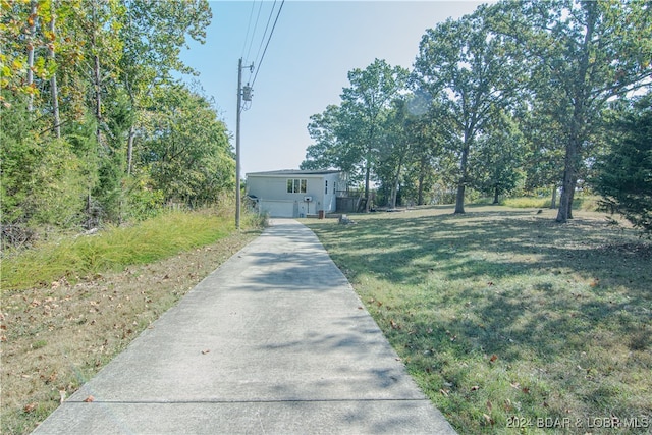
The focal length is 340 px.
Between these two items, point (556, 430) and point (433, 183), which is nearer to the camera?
point (556, 430)

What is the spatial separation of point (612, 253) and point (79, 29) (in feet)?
52.8

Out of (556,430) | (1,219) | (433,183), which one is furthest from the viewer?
(433,183)

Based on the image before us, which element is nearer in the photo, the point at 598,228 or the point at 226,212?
the point at 598,228

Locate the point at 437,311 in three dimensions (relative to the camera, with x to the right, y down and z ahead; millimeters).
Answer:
(1558, 1309, 4758)

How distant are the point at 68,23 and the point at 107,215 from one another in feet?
18.8

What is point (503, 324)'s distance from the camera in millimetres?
4234

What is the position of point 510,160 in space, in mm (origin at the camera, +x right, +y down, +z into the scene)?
(11062, -3413, 20375)

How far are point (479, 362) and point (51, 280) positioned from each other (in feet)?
22.1

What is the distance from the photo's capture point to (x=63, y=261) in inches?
248

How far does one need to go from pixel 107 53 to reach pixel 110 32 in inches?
29.0

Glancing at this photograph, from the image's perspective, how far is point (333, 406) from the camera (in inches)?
104

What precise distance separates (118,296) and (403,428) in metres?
4.74

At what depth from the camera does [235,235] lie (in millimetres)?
13367

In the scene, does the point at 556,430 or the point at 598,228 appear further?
the point at 598,228

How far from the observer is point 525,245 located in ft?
32.2

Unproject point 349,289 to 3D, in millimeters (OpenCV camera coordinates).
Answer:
(419, 1266, 5961)

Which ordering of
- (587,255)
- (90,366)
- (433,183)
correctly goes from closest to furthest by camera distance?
1. (90,366)
2. (587,255)
3. (433,183)

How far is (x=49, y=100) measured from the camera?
1054 cm

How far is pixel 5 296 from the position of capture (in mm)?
5113

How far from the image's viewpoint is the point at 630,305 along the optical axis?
4730 mm

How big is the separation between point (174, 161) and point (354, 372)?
72.8 feet

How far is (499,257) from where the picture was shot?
817 cm
